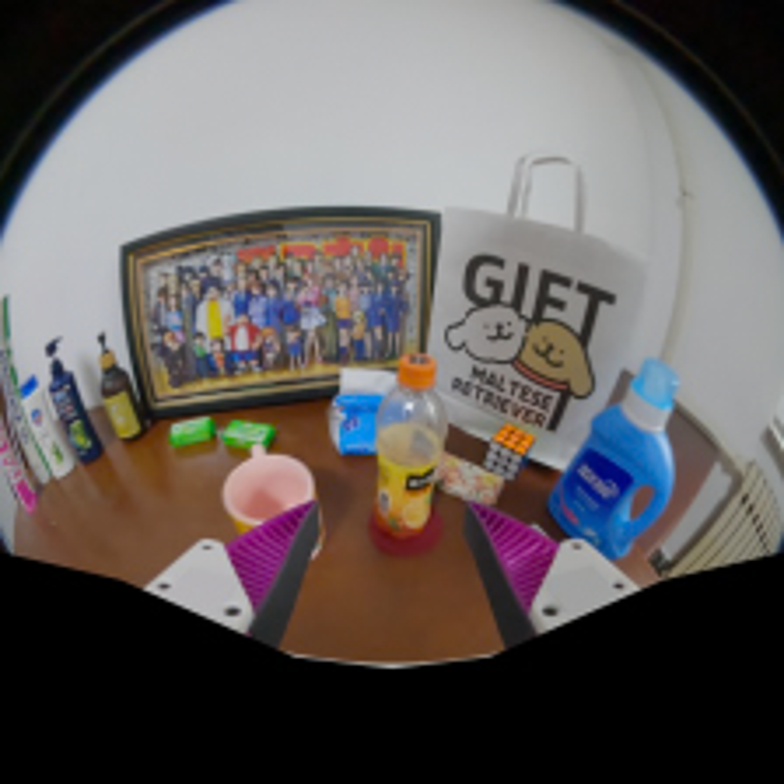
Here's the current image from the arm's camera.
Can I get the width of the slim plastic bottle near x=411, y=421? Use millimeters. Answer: 55 millimeters
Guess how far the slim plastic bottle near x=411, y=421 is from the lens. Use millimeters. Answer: Roughly 247 millimeters from the viewpoint.
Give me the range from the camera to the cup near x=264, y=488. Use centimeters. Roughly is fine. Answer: That's 31 centimeters.
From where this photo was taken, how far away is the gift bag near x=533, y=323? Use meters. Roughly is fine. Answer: Close to 0.38 meters.
